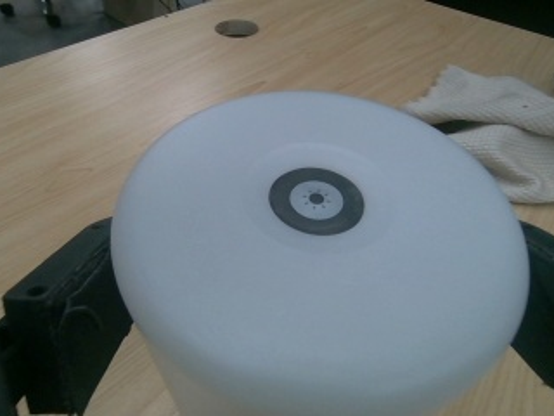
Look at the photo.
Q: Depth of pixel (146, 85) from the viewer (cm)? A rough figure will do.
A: 32 centimeters
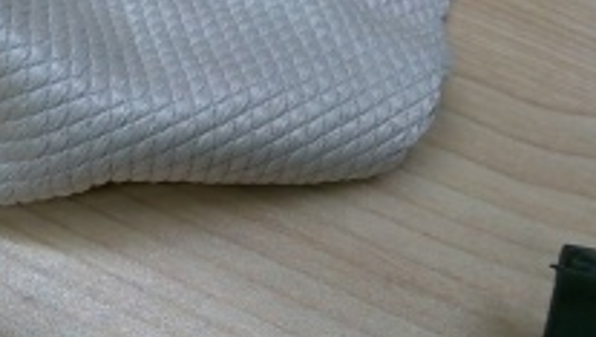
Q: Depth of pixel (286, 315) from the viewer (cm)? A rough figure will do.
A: 10 centimeters
